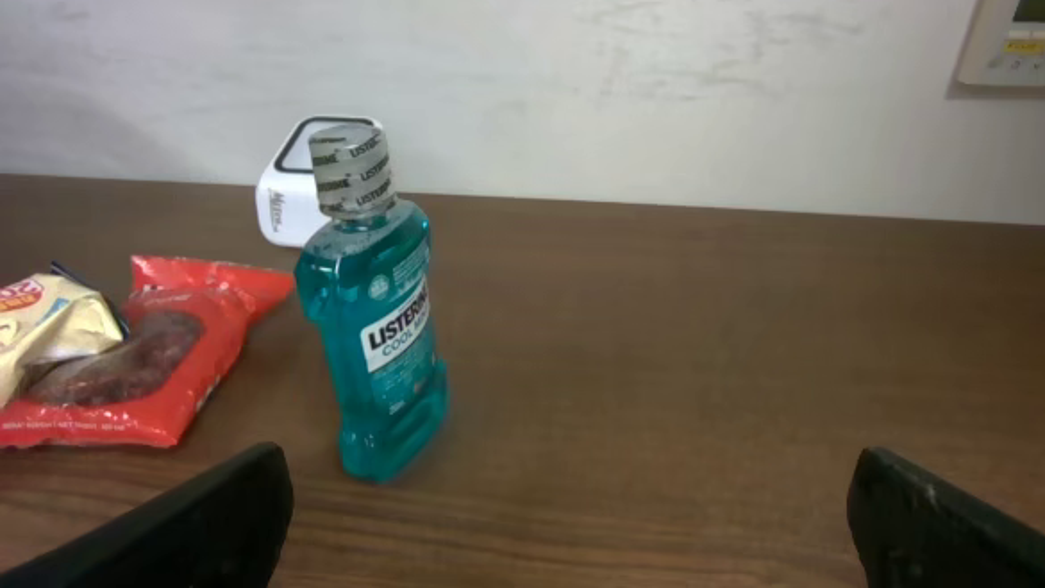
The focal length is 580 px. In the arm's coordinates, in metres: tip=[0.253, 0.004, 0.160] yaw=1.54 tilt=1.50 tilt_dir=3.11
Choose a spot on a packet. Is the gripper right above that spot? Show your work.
Packet: at (117, 397)
Spot straight below the gripper: below the image
Gap right in the image ≈ -0.240 m
Gap up in the image ≈ 0.167 m
Image right, in the arm's axes = (cos(yaw), sin(yaw)) = (cos(1.54), sin(1.54)) = (0.031, 1.000)
Image up, in the arm's axes = (-sin(yaw), cos(yaw)) = (-1.000, 0.031)
Move = gap right * image right + gap up * image up = -0.240 * (0.031, 1.000) + 0.167 * (-1.000, 0.031) = (-0.174, -0.235) m
Target = tip + move = (0.253, 0.004) + (-0.174, -0.235) = (0.079, -0.231) m
Length of the move = sqrt((-0.174)^2 + (-0.235)^2) = 0.292 m
Lined up (within 0.02 m)? 0.292 >= 0.02, so no
